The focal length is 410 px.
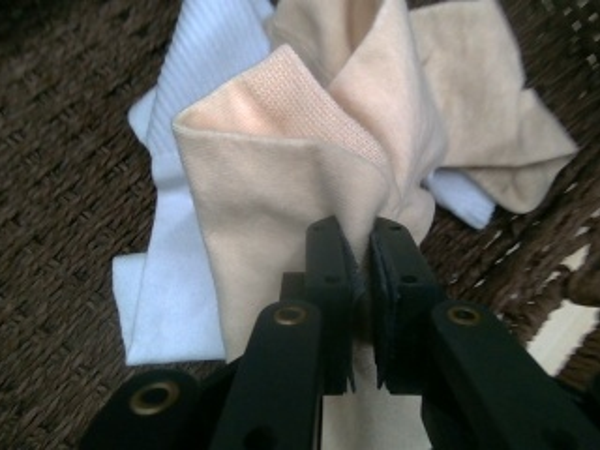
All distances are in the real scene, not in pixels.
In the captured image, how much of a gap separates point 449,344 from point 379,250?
0.034 m

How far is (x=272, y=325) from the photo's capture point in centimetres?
7.0

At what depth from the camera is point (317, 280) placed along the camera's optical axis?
0.267 feet

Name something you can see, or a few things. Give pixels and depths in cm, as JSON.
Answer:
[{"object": "peach cloth", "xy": [293, 188], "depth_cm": 11.8}]

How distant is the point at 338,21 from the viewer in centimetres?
15.3

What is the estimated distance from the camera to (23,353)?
17.6cm

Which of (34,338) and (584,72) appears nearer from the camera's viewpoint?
(34,338)

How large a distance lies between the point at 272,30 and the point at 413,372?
155 millimetres

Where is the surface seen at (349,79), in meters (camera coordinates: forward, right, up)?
(0.138, 0.017, 0.050)

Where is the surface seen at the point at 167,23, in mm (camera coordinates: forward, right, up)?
(198, -64, 98)

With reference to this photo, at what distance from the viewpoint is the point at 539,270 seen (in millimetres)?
178

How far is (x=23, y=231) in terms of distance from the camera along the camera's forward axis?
17.9 centimetres

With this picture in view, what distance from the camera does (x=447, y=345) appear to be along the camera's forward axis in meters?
0.064

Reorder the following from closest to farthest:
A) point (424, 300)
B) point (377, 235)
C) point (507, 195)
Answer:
point (424, 300) → point (377, 235) → point (507, 195)

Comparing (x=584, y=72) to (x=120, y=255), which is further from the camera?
(x=584, y=72)

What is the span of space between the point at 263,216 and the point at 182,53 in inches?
3.56

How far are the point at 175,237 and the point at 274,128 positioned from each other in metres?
0.086

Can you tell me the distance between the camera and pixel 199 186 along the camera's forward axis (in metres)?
0.116
